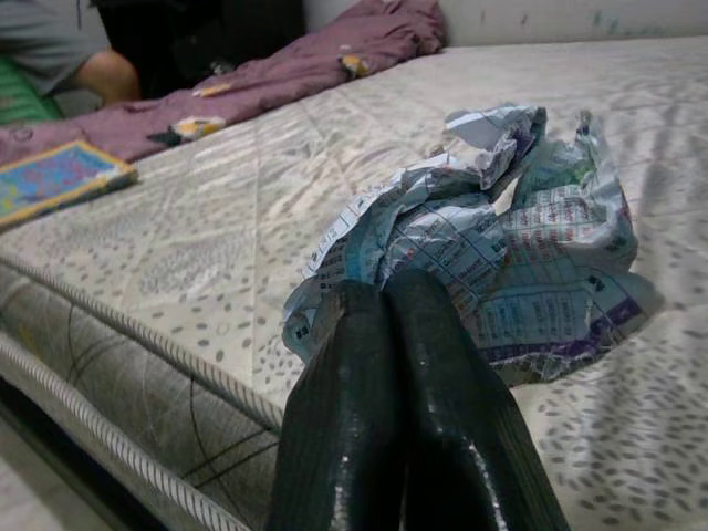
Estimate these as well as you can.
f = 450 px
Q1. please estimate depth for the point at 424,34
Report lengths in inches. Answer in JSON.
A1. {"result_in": 50.0}

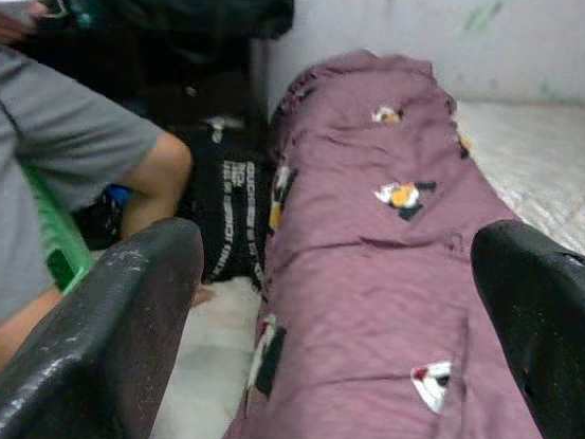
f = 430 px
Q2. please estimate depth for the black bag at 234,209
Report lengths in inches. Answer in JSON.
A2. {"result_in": 47.9}

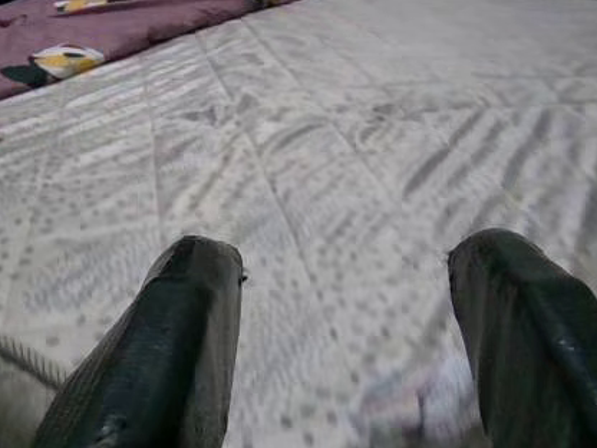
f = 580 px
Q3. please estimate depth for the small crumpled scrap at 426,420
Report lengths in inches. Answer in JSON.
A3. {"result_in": 9.9}

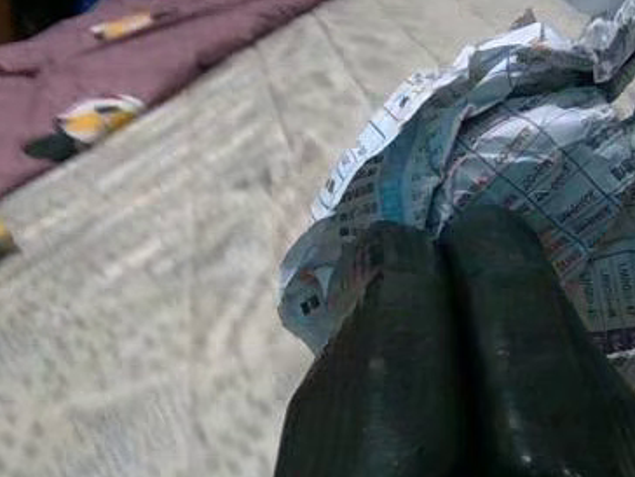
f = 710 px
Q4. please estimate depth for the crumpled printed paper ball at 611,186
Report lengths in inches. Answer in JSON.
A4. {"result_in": 4.3}

